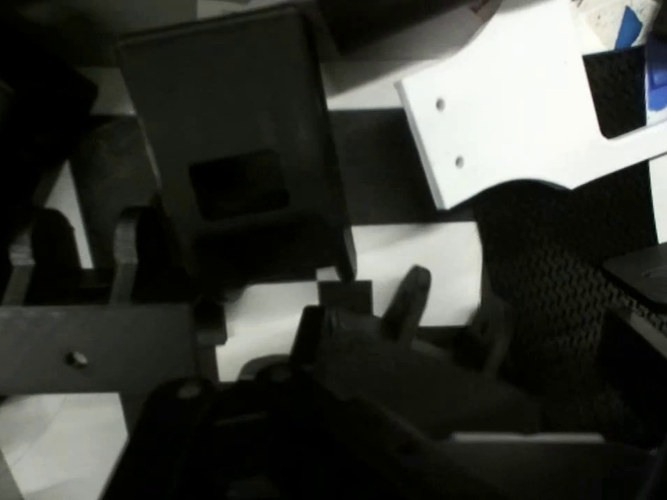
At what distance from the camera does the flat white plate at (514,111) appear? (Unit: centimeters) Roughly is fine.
16
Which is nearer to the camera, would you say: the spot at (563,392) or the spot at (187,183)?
spot at (187,183)
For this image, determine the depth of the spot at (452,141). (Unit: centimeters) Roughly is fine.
15
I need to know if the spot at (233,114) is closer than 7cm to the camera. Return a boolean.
false
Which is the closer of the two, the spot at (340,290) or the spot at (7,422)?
spot at (340,290)
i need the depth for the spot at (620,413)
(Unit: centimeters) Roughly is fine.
20
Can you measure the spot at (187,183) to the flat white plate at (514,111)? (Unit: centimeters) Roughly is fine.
10
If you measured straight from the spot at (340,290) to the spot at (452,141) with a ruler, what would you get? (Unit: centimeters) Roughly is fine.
7
